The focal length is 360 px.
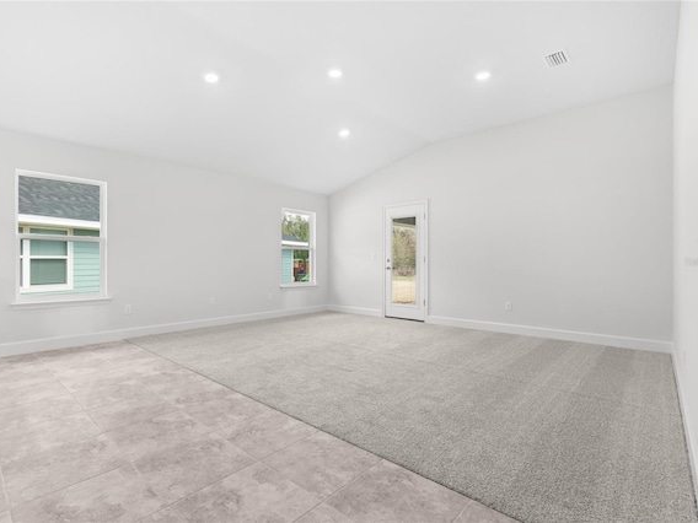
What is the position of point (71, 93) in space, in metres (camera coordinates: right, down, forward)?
(-2.75, -1.66, 3.45)

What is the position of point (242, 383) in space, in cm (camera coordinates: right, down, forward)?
(-90, 103, 298)

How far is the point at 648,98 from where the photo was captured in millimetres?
4234

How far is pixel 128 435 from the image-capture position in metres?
2.07

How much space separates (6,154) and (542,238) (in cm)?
650

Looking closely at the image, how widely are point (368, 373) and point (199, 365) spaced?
1666 millimetres

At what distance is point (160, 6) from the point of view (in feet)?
8.95

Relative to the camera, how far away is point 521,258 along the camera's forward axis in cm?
509

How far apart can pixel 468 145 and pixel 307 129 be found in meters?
2.48

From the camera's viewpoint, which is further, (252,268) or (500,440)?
(252,268)

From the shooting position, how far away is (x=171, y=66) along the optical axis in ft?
11.0

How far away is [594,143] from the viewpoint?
454 cm

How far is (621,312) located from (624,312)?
34 millimetres

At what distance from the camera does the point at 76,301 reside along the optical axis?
13.9 feet

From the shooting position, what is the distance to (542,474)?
1.74m

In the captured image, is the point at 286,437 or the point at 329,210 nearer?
the point at 286,437

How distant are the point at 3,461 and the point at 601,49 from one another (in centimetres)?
546

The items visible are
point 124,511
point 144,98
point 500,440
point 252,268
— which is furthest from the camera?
point 252,268

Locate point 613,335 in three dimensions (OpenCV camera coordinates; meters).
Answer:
(3.15, 0.89, 4.40)

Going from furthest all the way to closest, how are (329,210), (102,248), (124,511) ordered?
(329,210), (102,248), (124,511)

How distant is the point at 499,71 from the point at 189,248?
4.62 meters

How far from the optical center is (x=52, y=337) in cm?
407

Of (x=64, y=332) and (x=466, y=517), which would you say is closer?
(x=466, y=517)
